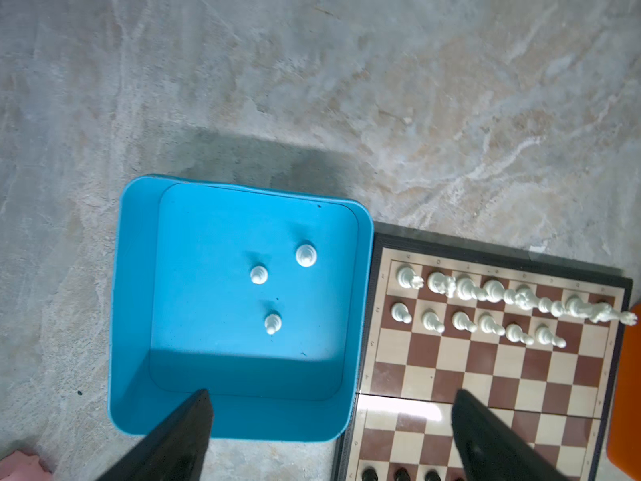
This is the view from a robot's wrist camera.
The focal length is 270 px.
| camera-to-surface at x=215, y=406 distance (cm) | 24.3 |
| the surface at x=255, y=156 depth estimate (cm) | 25.6 |
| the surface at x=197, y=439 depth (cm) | 8.3 |
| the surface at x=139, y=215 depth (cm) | 21.7 |
